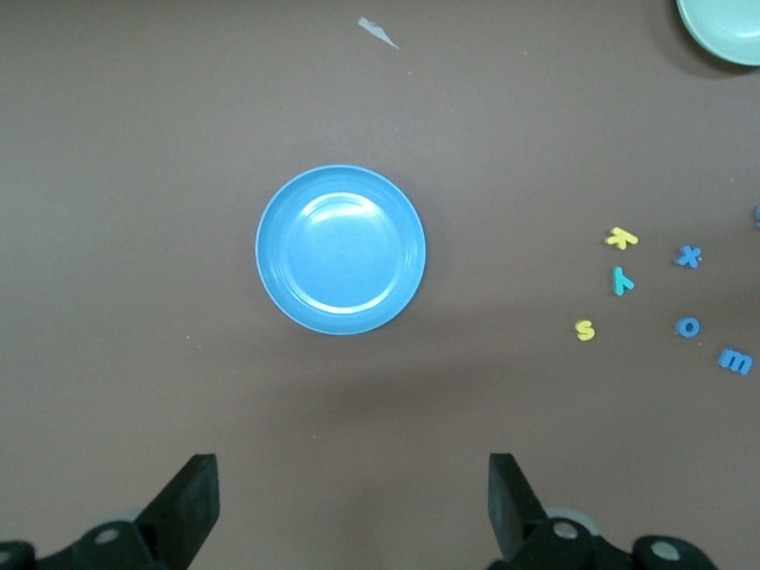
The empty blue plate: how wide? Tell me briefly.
20.1 cm
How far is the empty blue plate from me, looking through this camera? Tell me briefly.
Roughly 54.9 cm.
